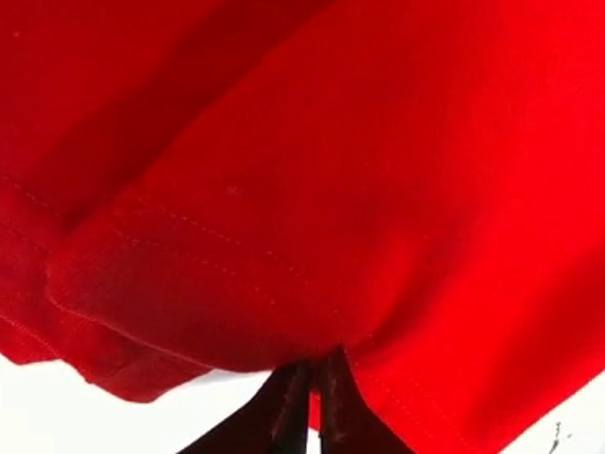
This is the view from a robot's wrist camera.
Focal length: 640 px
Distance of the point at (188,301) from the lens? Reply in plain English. About 114 mm from the camera.
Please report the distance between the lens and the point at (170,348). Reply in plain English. Depth: 117 mm.
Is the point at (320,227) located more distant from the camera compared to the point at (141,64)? Yes.
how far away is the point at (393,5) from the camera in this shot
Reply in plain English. Looks like 90 mm.
